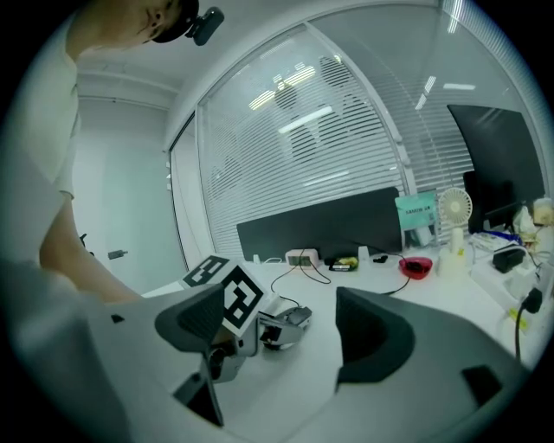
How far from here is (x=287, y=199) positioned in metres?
0.641

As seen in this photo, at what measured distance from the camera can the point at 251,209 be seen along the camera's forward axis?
2.500ft

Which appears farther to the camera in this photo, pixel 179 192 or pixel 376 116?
pixel 179 192

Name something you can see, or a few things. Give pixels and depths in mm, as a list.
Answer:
- mouse (293, 318): 211 mm

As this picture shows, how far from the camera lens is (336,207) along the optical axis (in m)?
0.464

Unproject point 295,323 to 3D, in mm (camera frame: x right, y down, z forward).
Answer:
(32, 182, 197)

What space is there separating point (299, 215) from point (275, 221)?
122mm

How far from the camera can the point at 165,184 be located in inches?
54.58

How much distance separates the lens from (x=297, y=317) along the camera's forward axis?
0.709ft

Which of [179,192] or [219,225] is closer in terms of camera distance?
[219,225]

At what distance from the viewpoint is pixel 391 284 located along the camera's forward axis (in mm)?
251

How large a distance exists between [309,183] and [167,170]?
194.3 cm

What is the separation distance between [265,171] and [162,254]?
5.318ft

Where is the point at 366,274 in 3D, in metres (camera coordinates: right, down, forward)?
(0.272, 0.164, 0.339)

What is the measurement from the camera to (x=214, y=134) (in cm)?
89.0

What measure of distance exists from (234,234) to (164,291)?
0.529m

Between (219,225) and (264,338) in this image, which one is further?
(219,225)

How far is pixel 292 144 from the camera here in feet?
1.959
